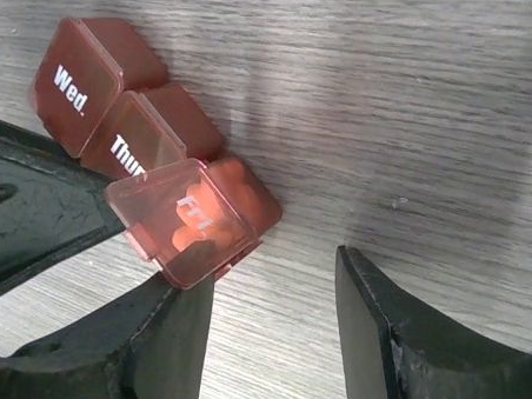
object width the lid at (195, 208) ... 3.0 cm
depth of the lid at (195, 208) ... 13.0 cm
